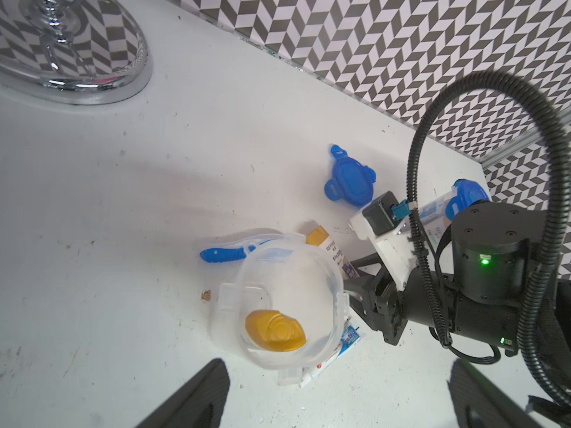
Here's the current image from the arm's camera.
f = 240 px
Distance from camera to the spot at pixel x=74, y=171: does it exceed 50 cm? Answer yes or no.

No

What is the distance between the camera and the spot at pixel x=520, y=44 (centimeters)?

About 42.2 cm

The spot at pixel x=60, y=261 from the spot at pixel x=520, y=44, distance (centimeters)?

About 76.8 cm

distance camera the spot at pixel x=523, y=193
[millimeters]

About 621 mm

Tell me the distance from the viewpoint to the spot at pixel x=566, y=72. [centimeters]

About 45.7 cm

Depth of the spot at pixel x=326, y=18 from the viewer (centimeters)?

About 42.2 cm

